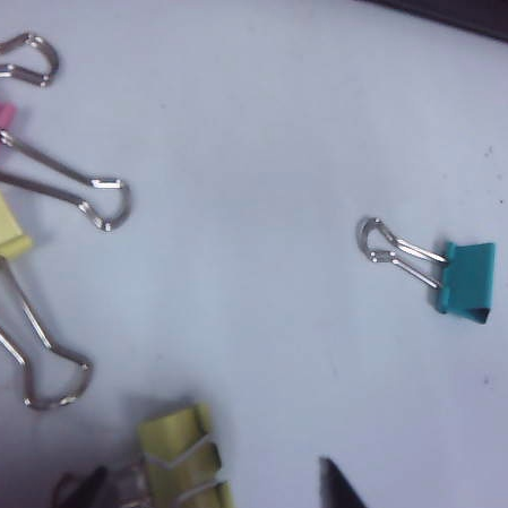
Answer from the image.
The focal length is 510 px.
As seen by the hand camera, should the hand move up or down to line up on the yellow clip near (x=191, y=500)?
Down.
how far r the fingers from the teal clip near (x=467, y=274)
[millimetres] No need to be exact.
~112 millimeters.
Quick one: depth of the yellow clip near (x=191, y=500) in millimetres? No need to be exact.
~107 millimeters.
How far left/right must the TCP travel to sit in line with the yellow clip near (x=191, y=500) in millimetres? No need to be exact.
7 millimeters left.
